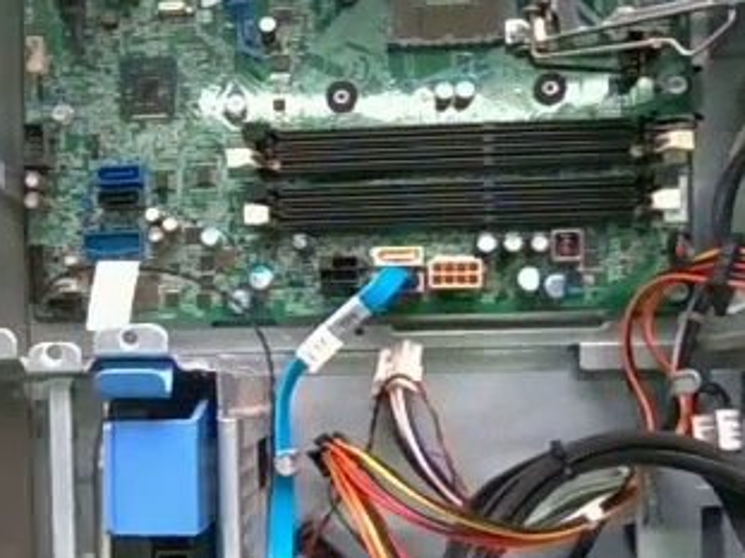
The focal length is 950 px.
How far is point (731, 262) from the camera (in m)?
0.299
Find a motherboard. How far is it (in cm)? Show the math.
Pixel: (434, 41)
Edges: (27, 74), (693, 74)
Apparent size = 693 - 27 = 666 px
True size ≈ 24.3 cm
Depth = focal length * true size / apparent size = 950 * 24.3 / 666 = 34.7 cm
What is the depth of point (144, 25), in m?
0.352
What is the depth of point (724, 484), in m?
0.258
